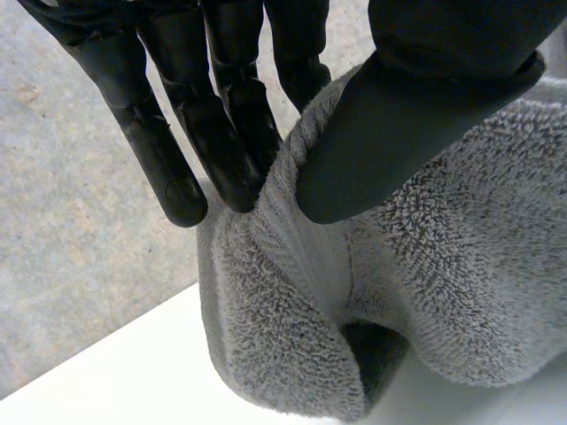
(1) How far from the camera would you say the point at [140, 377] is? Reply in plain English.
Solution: Roughly 525 mm from the viewpoint.
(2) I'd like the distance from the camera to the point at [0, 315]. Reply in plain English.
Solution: I'd say 556 mm.
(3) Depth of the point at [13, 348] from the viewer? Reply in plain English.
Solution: That's 568 mm.
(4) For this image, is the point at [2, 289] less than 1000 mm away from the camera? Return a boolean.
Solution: true
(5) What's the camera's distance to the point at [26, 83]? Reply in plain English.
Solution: The point at [26, 83] sits about 541 mm away.
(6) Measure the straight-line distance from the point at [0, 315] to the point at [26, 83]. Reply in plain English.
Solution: Close to 373 mm.
